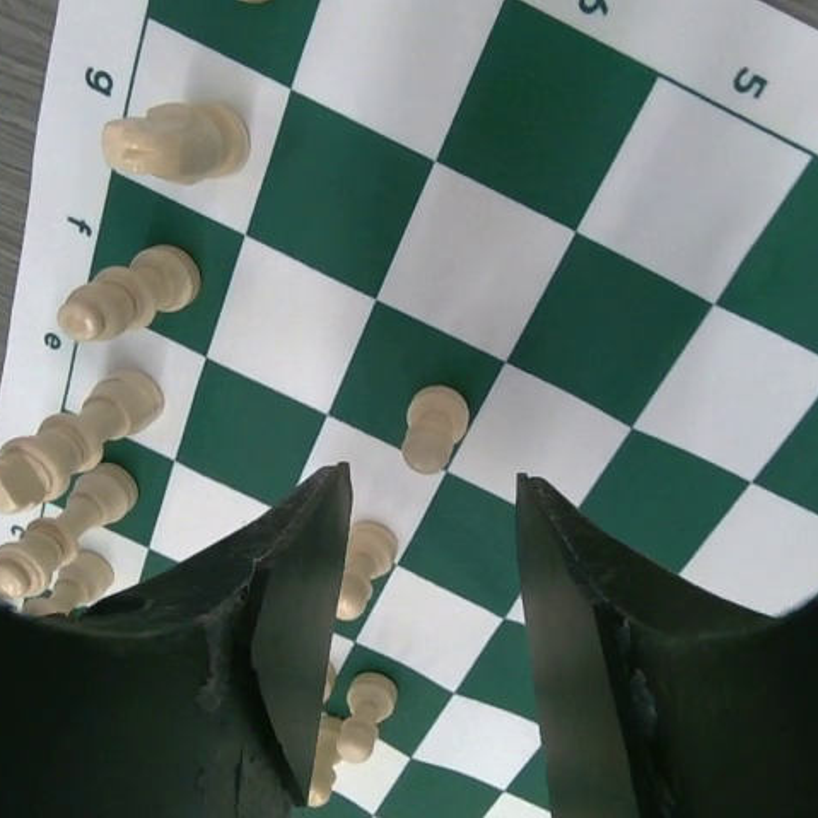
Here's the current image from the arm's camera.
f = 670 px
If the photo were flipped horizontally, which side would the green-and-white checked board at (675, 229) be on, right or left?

Left.

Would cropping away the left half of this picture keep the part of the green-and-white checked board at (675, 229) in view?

Yes.

